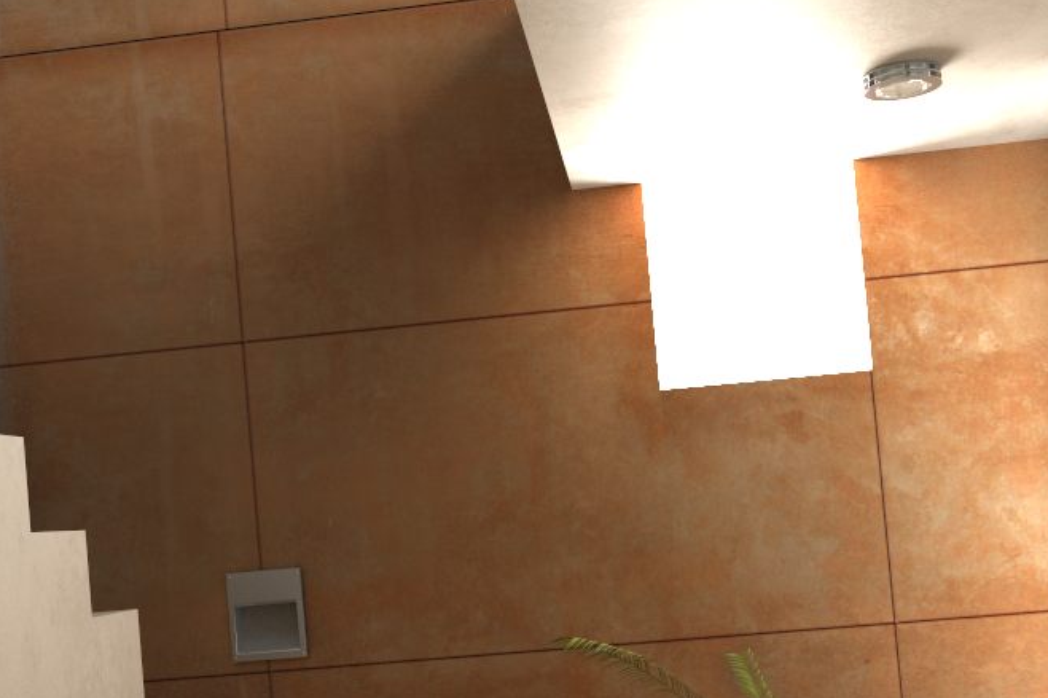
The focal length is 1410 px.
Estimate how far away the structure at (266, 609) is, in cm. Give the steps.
Edges: (267, 569), (267, 660)
Physical size ≈ 26.8 cm
Size in the image = 660 - 569 = 91 px
Distance from the camera = focal length * physical size / size in the image = 1410 * 26.8 / 91 = 415.3 cm
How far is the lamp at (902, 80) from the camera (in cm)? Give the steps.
Edges: (864, 86), (941, 74)
Physical size ≈ 17.8 cm
Size in the image = sqrt((941 - 864)^2 + (86 - 74)^2) = 78 px
Distance from the camera = focal length * physical size / size in the image = 1410 * 17.8 / 78 = 321.8 cm
